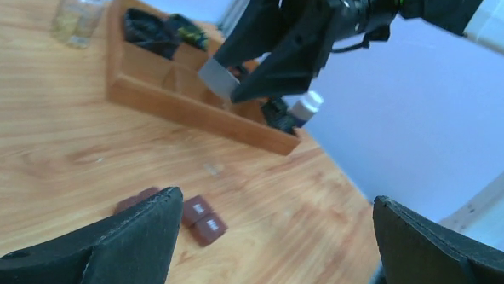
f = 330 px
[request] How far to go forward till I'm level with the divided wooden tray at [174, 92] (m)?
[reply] 0.308m or so.
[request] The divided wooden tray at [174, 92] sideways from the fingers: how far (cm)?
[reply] 16.0cm left, more or less.
